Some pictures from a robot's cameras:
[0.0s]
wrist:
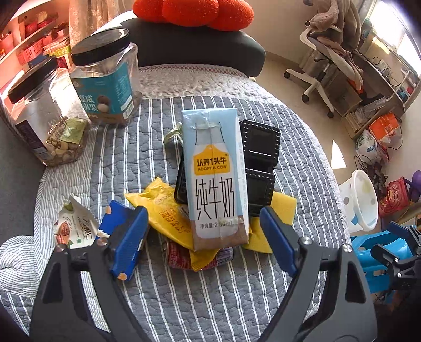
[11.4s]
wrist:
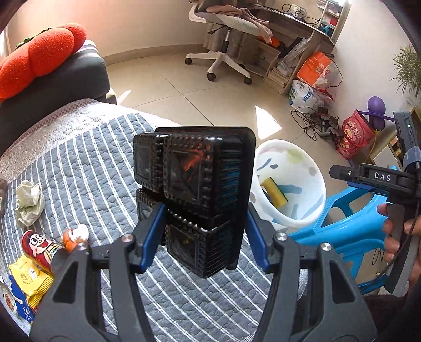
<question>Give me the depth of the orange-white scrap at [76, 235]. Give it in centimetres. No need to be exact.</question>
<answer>16</answer>
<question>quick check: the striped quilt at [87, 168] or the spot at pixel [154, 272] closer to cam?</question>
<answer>spot at pixel [154, 272]</answer>
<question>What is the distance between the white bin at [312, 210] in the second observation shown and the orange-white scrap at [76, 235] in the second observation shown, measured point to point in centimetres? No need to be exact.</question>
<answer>42</answer>
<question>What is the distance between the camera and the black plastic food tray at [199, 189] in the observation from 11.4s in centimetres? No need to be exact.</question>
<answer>9</answer>
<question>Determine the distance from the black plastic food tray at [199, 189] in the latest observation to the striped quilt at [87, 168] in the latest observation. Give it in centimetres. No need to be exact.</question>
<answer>26</answer>
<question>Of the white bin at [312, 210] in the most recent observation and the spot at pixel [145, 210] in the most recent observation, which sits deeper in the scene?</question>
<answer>white bin at [312, 210] in the most recent observation</answer>
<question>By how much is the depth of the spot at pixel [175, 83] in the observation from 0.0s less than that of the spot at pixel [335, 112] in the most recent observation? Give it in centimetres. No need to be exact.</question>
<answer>66</answer>
